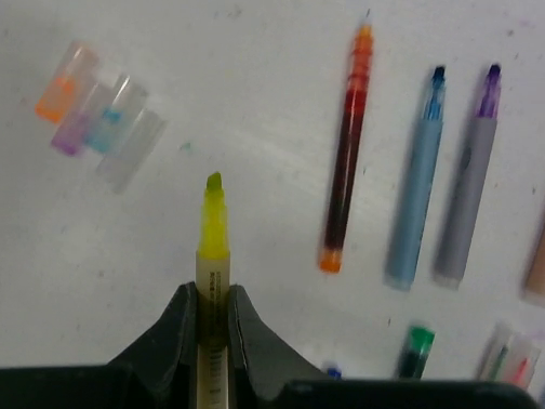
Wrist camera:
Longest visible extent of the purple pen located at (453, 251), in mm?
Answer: about 105 mm
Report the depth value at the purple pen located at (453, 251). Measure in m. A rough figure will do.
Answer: about 0.20 m
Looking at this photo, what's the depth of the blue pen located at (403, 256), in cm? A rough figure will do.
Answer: about 20 cm
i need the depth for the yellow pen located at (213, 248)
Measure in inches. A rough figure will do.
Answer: about 5 in
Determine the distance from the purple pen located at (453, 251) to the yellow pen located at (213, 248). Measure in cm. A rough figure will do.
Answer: about 13 cm
